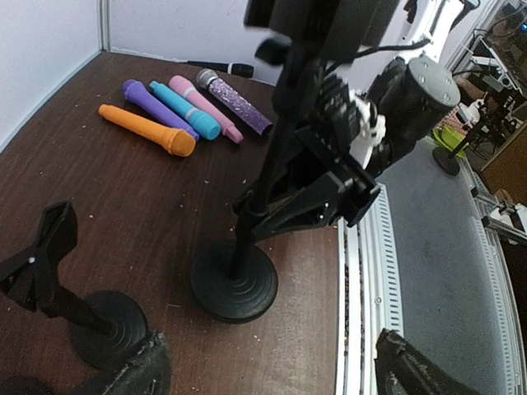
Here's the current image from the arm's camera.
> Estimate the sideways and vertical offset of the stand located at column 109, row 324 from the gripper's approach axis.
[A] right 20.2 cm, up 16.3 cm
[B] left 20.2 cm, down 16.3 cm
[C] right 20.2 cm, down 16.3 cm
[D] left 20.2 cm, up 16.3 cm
B
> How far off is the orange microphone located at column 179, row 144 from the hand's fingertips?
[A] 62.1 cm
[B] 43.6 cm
B
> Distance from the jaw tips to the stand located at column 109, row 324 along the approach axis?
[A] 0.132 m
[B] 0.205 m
A
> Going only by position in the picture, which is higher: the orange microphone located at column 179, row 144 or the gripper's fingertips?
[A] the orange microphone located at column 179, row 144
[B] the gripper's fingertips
A
